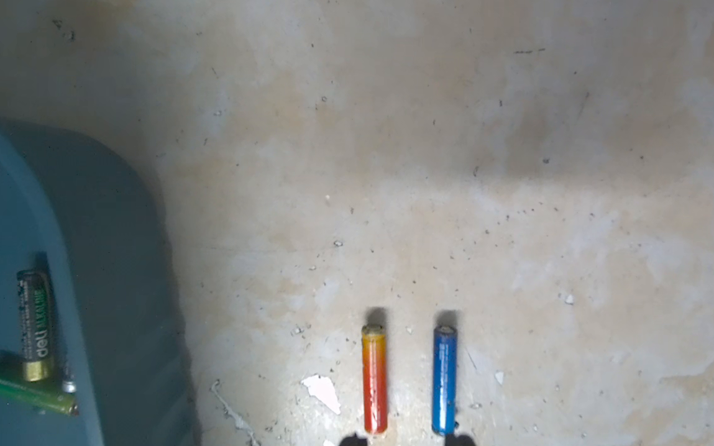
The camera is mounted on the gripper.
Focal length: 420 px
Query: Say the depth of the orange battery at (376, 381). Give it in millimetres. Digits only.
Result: 174
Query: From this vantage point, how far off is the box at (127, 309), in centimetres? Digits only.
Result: 14.5
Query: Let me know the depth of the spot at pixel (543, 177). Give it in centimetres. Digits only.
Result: 16.7
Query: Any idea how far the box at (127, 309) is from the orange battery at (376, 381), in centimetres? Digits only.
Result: 9.6
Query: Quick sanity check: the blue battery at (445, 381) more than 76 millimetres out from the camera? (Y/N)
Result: Y
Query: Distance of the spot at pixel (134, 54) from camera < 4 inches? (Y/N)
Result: N
